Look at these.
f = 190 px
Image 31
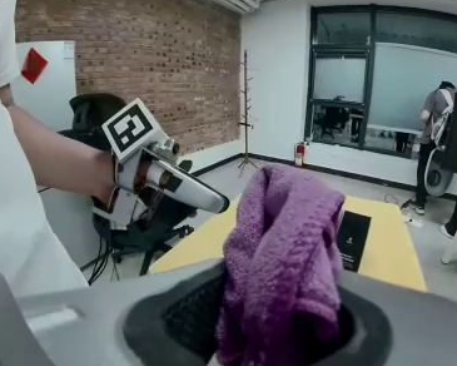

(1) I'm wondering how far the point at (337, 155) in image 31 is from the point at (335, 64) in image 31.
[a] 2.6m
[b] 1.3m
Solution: b
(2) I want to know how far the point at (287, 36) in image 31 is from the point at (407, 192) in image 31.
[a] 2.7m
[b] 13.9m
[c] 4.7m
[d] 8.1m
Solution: a
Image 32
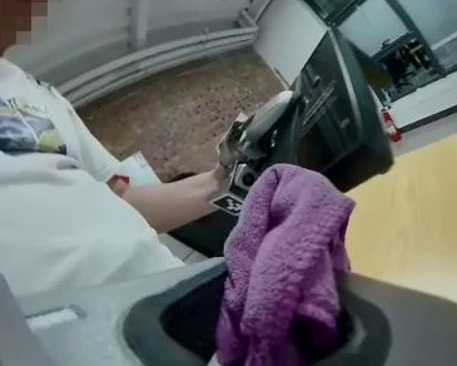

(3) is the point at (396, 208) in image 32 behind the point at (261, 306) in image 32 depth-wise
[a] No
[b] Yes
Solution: b
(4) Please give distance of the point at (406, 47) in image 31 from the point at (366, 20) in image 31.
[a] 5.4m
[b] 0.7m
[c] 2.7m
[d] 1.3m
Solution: b
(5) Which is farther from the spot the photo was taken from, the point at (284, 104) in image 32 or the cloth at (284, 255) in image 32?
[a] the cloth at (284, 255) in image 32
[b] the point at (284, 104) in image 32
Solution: b
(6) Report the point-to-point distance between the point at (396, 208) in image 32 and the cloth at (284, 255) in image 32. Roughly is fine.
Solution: 0.4m
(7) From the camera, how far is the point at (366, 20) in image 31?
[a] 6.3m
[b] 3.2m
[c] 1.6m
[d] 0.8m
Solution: c
